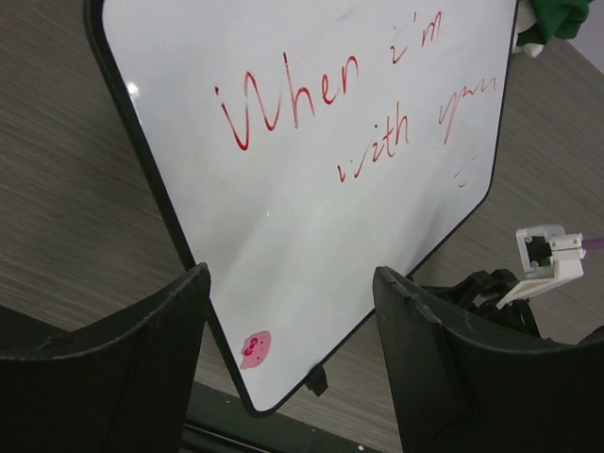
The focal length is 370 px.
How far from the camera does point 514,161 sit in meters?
0.525

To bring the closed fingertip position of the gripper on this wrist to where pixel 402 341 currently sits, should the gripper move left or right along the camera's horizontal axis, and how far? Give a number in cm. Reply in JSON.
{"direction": "right", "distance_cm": 3.3}

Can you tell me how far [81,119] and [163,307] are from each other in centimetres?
30.2

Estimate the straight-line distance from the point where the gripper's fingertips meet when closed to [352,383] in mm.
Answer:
283

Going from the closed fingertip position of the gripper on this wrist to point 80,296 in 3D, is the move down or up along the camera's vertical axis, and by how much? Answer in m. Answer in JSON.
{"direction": "down", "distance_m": 0.039}

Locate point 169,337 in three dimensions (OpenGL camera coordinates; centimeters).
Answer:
(-3.6, -3.0, -10.0)

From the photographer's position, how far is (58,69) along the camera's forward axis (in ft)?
1.065

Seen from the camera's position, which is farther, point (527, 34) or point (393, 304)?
point (527, 34)

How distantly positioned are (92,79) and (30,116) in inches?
2.41

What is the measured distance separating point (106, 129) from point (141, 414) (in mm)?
317

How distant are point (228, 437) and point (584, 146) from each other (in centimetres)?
66.5

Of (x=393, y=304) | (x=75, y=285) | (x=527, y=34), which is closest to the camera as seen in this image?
(x=393, y=304)

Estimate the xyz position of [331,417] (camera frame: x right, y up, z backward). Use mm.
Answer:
(29, -192, -373)

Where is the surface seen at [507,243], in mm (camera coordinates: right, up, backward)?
(276, -20, -497)

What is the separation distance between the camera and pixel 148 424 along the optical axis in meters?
0.086

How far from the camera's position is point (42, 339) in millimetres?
298

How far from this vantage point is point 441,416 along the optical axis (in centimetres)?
8.2

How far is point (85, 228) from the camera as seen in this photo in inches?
12.44

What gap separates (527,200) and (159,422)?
1.853ft

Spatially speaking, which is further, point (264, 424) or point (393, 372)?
point (264, 424)

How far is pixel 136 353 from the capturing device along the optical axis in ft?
0.261

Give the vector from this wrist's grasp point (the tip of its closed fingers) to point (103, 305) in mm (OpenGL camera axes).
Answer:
(-167, -47, -164)

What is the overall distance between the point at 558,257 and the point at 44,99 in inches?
17.10

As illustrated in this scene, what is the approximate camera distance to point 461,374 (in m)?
0.072

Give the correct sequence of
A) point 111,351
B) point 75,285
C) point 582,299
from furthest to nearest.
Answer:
point 582,299, point 75,285, point 111,351

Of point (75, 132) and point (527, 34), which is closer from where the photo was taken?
point (75, 132)

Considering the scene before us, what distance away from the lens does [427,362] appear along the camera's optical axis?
8.9cm
